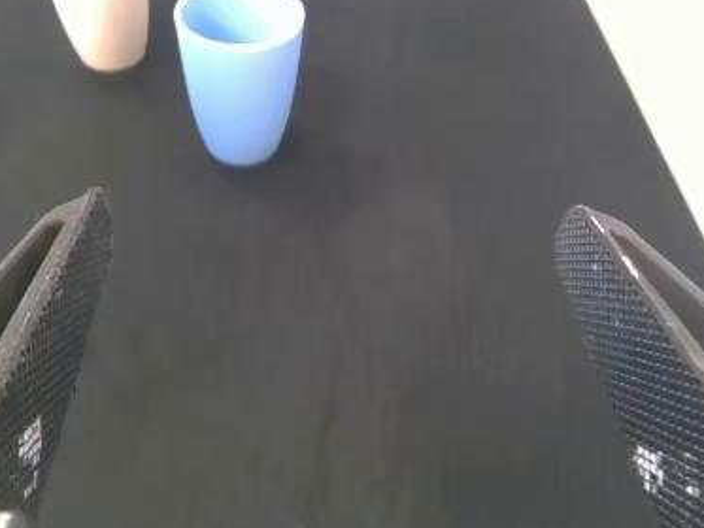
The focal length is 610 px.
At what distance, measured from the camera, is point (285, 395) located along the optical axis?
0.326m

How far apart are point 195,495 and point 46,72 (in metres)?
0.361

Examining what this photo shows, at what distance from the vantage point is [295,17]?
370mm

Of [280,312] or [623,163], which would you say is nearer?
[280,312]

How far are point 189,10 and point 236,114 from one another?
0.071 meters

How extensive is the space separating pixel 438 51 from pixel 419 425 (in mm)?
342

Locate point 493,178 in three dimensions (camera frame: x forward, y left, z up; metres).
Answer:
(0.446, -0.099, 0.061)

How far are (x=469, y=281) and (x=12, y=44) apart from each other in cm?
41.8

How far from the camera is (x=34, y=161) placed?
405 millimetres

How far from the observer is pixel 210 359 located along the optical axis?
0.332m

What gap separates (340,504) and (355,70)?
13.72 inches

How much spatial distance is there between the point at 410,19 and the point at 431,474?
1.363 ft

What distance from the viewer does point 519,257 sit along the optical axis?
1.324 feet

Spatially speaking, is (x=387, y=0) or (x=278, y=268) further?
(x=387, y=0)

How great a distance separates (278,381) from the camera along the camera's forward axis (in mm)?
330

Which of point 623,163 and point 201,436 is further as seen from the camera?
point 623,163

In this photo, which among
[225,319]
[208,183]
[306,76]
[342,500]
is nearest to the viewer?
[342,500]

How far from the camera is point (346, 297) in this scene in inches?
14.49

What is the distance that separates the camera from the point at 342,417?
1.057 ft

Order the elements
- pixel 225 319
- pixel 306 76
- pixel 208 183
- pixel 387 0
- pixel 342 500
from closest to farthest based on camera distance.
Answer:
pixel 342 500 < pixel 225 319 < pixel 208 183 < pixel 306 76 < pixel 387 0

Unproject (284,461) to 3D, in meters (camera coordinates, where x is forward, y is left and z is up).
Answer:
(0.304, 0.034, -0.098)

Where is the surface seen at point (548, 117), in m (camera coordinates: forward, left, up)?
(0.494, -0.152, 0.115)

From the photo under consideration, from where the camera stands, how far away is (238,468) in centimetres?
29.9
